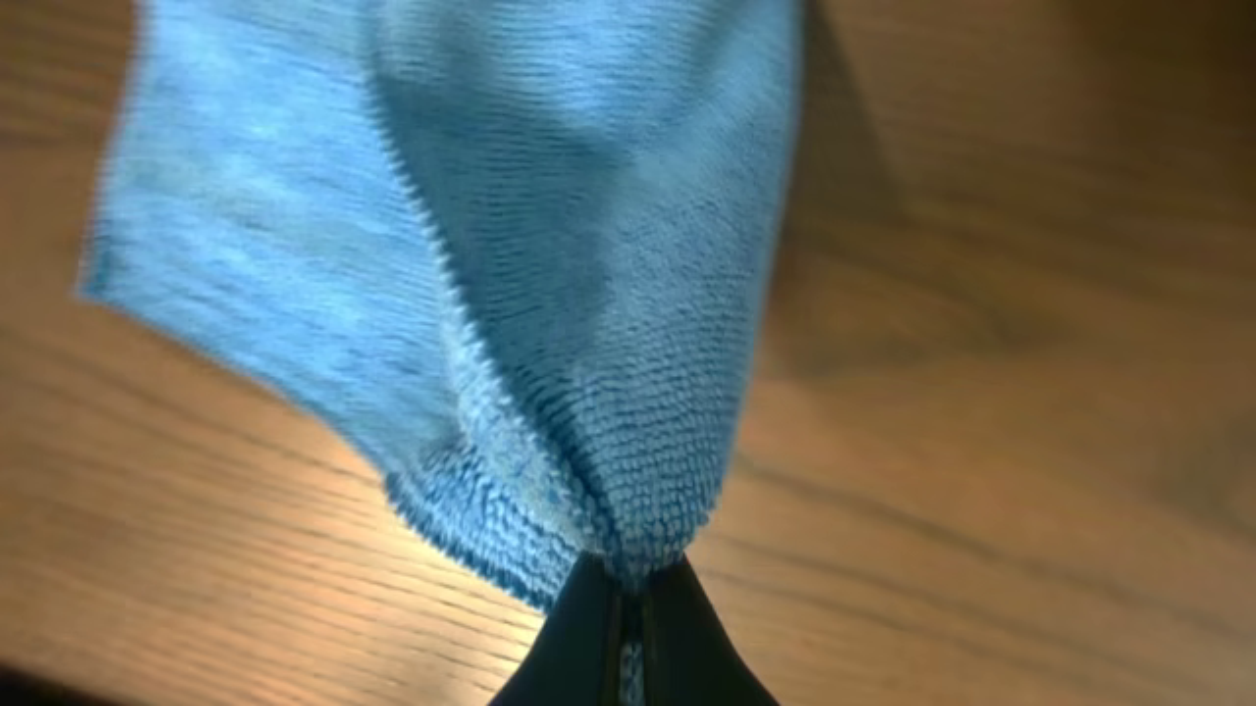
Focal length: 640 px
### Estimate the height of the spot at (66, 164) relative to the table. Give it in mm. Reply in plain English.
The spot at (66, 164) is 0 mm above the table.

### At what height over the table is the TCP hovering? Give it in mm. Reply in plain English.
The fingertips are 94 mm off the table.

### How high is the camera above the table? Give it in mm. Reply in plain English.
The camera is 182 mm above the table.

